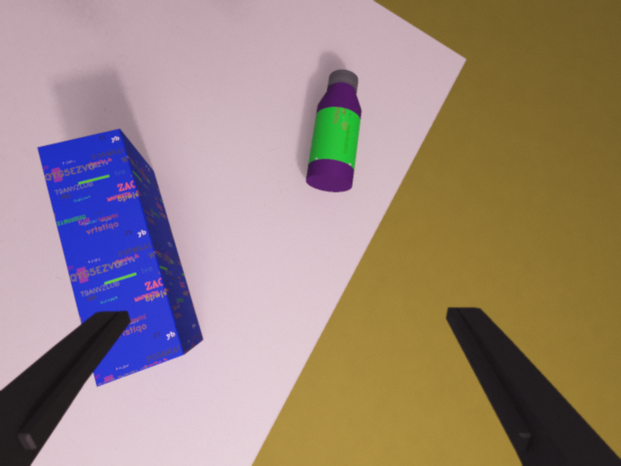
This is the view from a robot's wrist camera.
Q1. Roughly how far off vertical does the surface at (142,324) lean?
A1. 90°

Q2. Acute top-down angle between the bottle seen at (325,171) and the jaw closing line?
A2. 81°

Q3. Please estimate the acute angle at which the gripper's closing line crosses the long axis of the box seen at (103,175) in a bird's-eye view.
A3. 71°

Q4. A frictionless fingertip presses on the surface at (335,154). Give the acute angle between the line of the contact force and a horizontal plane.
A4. 88°

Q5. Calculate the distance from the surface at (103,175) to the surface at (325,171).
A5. 16.8cm

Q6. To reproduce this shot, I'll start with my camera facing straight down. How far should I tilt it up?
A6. 14°

